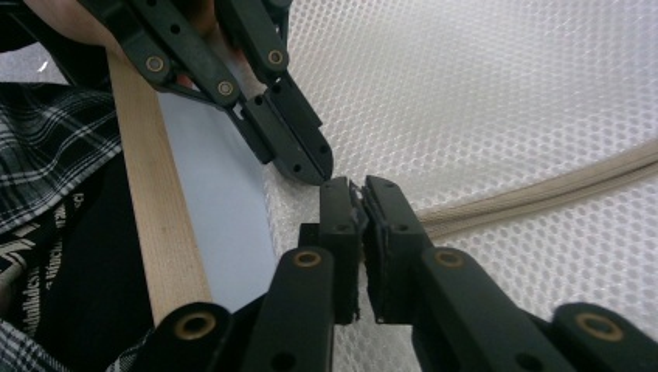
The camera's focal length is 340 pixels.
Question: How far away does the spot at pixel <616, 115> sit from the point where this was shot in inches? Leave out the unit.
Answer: 5.0

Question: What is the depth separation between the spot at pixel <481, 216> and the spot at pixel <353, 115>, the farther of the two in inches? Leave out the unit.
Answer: 1.1

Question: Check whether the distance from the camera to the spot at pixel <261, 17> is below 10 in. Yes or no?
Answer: Yes.

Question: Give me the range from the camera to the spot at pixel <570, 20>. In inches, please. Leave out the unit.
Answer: 5.8

